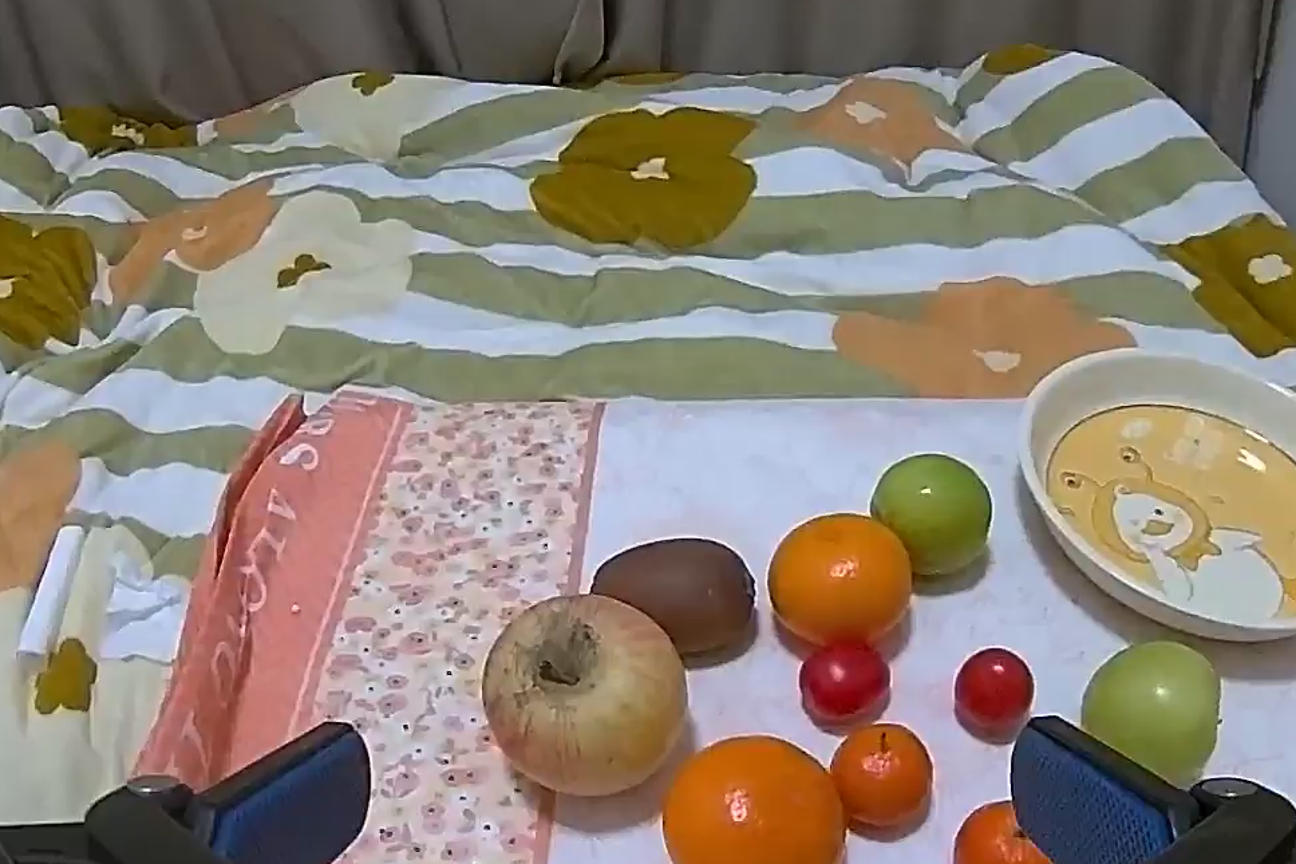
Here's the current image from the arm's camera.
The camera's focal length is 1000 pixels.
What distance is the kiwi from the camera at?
0.395 m
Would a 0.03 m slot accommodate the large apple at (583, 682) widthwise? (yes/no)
No
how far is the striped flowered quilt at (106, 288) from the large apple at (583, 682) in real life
0.987 m
